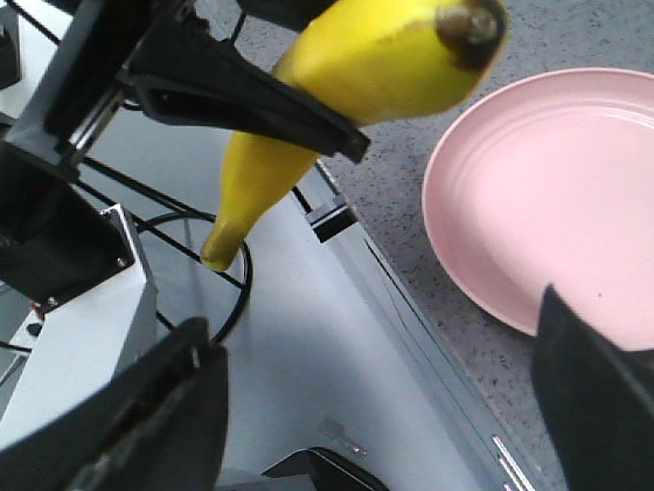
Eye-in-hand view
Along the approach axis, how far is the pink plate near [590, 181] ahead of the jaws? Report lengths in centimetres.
25.0 centimetres
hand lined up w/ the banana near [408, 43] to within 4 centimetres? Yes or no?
No
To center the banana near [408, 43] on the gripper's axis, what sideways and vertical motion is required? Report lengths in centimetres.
Right by 0.7 centimetres, up by 5.7 centimetres
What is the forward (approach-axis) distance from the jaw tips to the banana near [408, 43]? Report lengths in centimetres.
3.8 centimetres
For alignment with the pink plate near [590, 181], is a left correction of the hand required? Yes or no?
No
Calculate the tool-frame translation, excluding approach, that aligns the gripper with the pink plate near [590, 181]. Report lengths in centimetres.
Right by 13.9 centimetres, down by 4.9 centimetres
